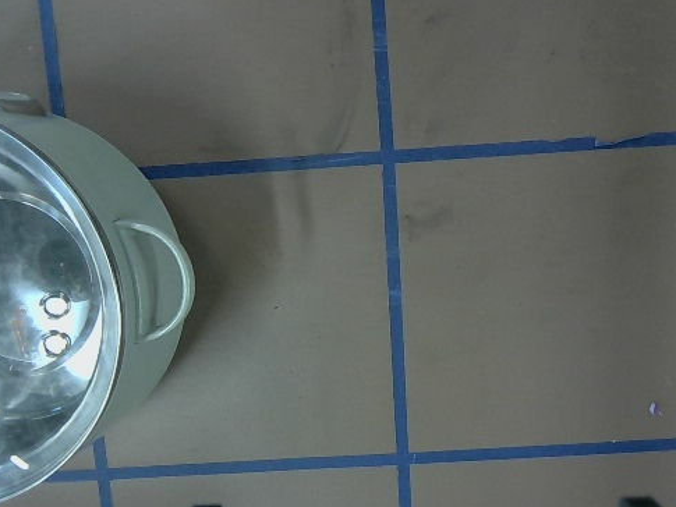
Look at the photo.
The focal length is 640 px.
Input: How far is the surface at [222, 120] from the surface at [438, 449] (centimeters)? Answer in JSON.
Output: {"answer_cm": 30.4}
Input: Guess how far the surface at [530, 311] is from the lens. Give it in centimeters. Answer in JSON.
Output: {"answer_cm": 48.6}
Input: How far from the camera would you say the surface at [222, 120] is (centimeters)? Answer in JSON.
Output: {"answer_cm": 48.5}
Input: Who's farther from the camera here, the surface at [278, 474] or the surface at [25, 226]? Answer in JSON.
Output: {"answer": "surface at [278, 474]"}
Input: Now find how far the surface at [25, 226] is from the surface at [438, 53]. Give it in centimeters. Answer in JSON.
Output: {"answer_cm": 31.1}
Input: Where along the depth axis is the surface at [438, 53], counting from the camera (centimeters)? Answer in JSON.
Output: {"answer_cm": 46.7}
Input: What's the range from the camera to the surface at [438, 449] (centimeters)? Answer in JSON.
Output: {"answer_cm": 50.6}
